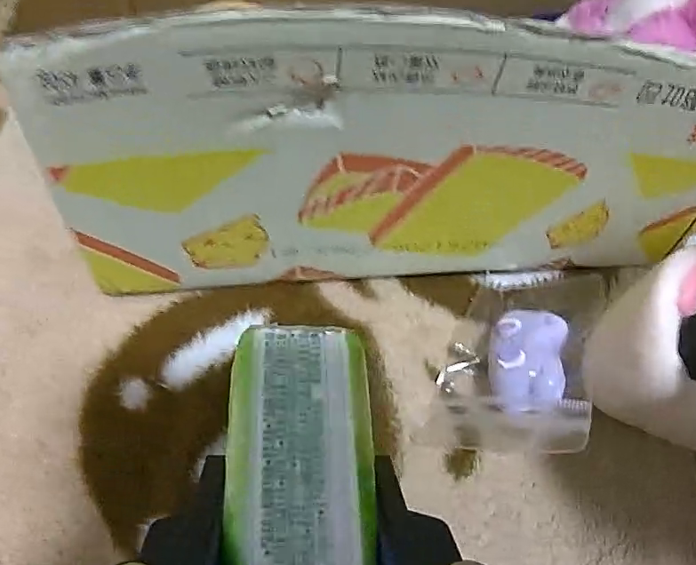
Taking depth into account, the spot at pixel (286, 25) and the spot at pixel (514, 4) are 0.201 m apart.
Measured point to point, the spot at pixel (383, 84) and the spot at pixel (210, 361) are 0.110 m apart.
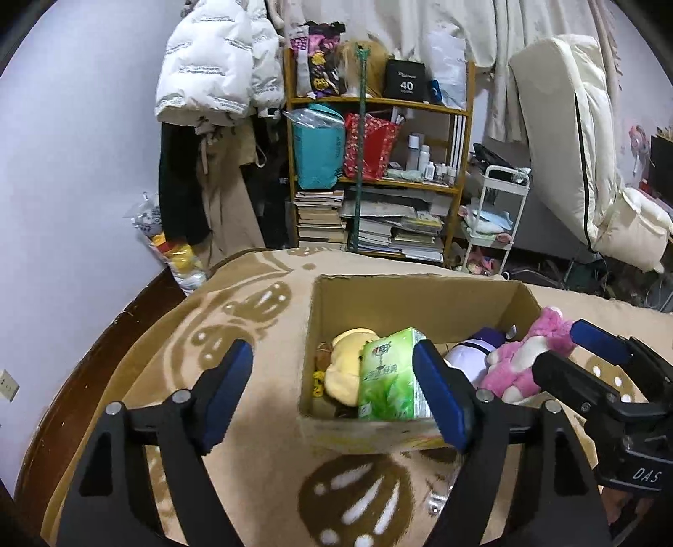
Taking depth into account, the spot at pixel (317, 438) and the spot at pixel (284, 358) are 0.154 m apart.
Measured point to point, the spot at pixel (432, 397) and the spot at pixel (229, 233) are 1.060 m apart.
